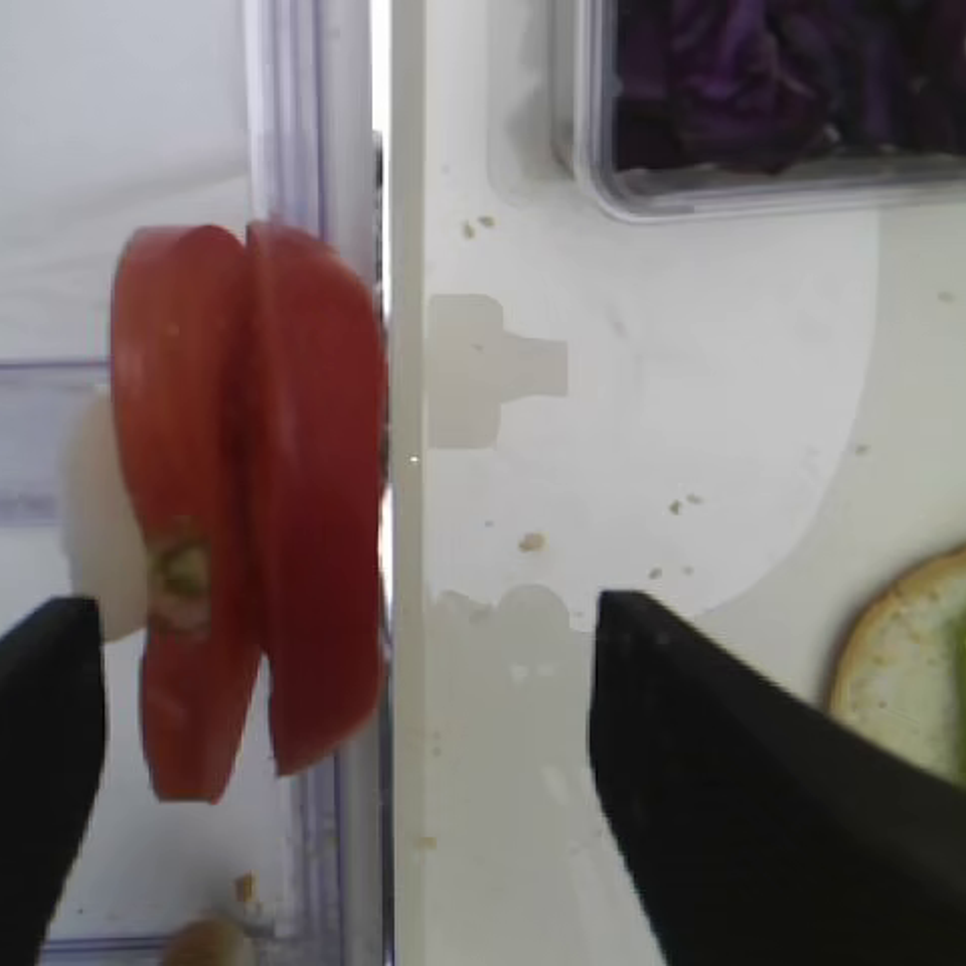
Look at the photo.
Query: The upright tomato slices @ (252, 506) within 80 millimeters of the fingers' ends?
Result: yep
